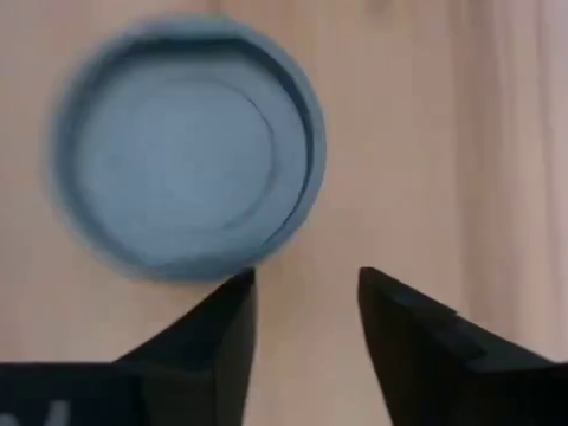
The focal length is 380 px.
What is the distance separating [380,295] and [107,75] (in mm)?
89

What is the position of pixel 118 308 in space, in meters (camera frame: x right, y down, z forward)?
(-0.071, 0.041, 0.163)

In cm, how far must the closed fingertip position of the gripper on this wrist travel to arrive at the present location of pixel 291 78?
5.8

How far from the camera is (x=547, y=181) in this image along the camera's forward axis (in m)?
0.20

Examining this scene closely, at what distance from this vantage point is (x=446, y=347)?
0.207ft

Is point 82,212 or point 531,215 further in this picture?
point 531,215

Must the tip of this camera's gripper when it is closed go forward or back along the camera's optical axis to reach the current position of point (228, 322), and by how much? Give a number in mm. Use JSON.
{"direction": "back", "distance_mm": 38}

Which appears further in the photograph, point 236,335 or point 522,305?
point 522,305

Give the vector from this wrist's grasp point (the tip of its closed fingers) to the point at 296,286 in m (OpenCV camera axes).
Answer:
(-0.003, 0.014, 0.066)

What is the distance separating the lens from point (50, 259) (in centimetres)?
16.0

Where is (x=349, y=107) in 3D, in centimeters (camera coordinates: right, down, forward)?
(3.1, -5.0, 18.3)

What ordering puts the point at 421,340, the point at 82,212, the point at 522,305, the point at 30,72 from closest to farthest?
the point at 421,340 → the point at 82,212 → the point at 30,72 → the point at 522,305

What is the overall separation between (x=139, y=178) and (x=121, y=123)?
0.01 m

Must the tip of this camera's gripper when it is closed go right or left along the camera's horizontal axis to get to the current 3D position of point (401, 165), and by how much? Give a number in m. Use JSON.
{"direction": "right", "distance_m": 0.048}

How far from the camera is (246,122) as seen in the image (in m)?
0.11

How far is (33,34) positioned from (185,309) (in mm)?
136

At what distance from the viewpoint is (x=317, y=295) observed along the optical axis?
17.7cm

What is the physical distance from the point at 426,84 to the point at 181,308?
157 millimetres

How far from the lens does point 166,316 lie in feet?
0.55

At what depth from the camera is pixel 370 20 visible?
0.612 ft

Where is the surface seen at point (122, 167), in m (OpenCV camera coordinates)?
(-0.043, -0.012, 0.102)

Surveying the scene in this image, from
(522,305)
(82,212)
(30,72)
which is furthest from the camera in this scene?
(522,305)

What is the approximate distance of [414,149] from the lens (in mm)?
187

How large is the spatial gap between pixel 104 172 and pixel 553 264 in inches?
8.28

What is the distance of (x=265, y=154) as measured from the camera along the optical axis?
0.11 m

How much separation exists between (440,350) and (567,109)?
198mm

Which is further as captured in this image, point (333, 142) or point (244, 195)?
point (333, 142)
